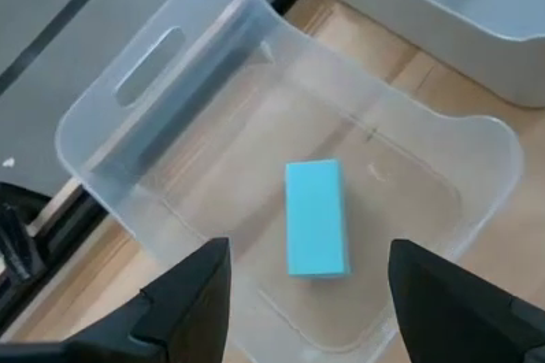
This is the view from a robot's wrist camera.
the light blue block at pixel (317, 219) overall length:
61 millimeters
breadth of the light blue block at pixel (317, 219):
30 millimeters
distance from camera to the light blue block at pixel (317, 219):
228 millimeters
